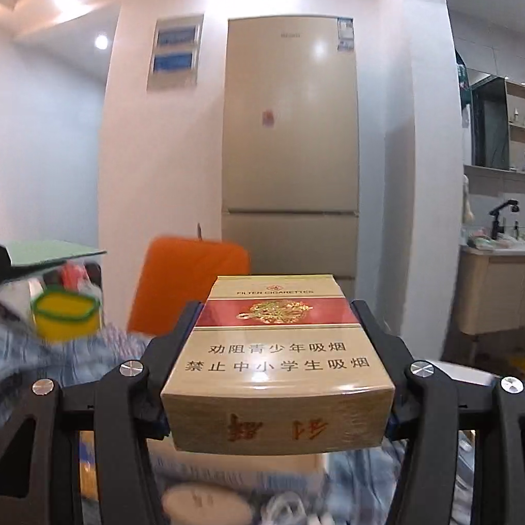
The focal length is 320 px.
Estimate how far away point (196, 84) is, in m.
1.65
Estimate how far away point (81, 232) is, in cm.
299.2
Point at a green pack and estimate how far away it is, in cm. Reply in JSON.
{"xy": [55, 251], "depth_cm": 13.6}
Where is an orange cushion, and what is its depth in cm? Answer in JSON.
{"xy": [189, 279], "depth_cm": 80.0}
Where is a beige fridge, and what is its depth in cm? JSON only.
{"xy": [292, 135], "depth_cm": 115.0}
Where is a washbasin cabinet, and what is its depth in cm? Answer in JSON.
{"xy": [514, 290], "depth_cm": 120.0}
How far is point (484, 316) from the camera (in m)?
1.24
